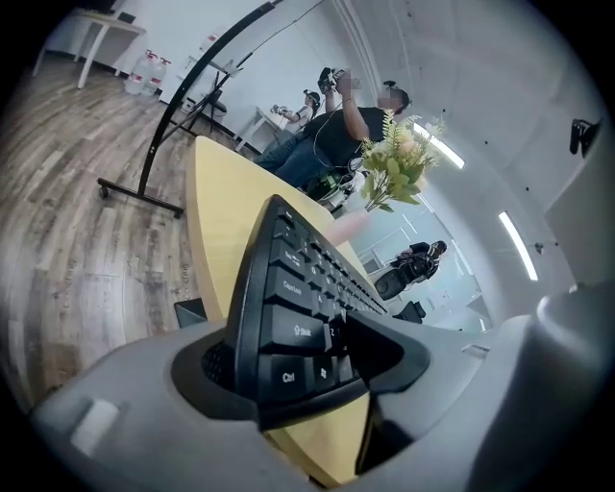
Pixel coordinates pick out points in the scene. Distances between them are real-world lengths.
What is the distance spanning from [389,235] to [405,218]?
608 mm

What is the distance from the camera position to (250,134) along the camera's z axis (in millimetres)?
2267

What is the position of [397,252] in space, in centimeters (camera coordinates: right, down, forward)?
(207.2, 17.5, 302.5)

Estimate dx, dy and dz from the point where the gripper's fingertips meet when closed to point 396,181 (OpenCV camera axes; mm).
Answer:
(162, -175, 129)

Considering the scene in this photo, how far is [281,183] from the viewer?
38.3cm

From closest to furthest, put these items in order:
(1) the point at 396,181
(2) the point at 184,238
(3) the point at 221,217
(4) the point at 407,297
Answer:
(3) the point at 221,217 < (1) the point at 396,181 < (2) the point at 184,238 < (4) the point at 407,297

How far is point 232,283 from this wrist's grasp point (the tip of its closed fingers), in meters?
0.08

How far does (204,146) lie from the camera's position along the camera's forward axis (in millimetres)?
183

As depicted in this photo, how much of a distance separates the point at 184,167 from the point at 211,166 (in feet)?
4.89

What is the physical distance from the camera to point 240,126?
2228 mm

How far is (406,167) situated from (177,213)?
3.975ft

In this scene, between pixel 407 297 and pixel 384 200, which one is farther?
pixel 407 297

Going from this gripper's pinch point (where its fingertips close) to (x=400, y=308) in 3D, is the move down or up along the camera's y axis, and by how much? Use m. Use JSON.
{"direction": "down", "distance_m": 1.369}

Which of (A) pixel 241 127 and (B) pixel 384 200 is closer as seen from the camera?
(B) pixel 384 200

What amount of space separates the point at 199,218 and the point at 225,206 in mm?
48

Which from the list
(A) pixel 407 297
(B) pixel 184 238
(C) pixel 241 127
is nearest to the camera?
(B) pixel 184 238

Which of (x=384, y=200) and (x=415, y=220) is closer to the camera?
(x=384, y=200)

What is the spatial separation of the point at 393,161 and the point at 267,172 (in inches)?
11.42

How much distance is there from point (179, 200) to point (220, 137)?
78.26 inches

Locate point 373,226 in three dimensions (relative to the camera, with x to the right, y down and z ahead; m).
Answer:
(1.604, -0.446, 3.329)

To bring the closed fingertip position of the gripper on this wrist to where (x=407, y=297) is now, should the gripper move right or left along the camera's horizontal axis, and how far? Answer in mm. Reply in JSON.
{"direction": "right", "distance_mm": 2225}

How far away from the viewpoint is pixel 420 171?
0.21 m

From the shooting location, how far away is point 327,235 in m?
0.35

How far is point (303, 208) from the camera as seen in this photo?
408 mm

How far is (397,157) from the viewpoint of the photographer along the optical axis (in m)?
0.22

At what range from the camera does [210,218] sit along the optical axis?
136 mm

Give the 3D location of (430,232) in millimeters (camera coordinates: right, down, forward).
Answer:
(2905, -296, 2800)
